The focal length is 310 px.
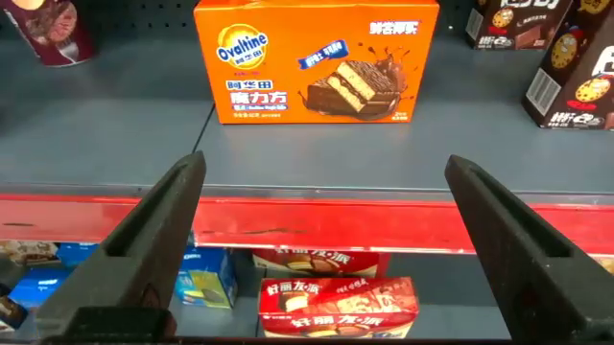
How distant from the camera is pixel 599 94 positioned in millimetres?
252

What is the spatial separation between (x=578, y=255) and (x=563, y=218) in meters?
0.19

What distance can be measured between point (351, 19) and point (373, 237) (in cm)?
16.0

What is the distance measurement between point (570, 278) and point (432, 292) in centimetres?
61.1

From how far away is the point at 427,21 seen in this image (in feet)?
0.73

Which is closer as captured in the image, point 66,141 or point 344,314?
point 66,141

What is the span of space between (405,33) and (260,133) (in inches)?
5.55

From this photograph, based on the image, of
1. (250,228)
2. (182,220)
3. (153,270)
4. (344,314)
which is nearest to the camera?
(153,270)

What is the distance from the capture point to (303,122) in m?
0.28

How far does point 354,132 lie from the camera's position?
0.28 meters

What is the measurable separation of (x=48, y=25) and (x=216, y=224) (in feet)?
1.10

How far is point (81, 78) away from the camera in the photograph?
36.8 centimetres

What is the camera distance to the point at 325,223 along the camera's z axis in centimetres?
23.4

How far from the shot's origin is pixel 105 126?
0.30 meters

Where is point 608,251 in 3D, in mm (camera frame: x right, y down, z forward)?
(233, 61, 238)

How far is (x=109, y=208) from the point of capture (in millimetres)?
236

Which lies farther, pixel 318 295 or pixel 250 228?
pixel 318 295

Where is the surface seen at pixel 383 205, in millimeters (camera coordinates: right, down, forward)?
(56, 24, 225)

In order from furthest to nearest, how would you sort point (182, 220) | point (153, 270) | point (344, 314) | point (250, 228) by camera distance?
point (344, 314), point (250, 228), point (182, 220), point (153, 270)

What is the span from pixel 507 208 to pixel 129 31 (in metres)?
0.50

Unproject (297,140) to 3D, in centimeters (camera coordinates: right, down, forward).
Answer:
(-0.7, -2.7, 27.0)

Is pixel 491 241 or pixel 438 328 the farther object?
pixel 438 328

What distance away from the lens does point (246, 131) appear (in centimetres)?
28.1
